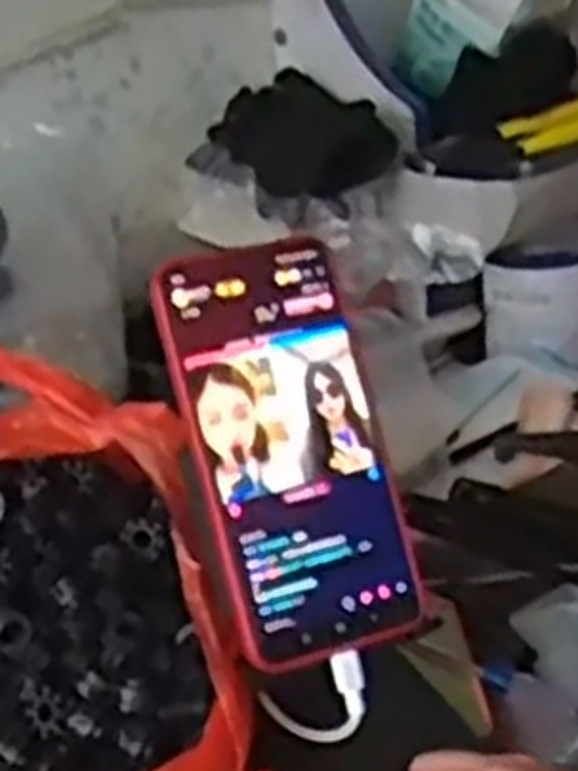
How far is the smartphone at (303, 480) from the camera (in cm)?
53.4
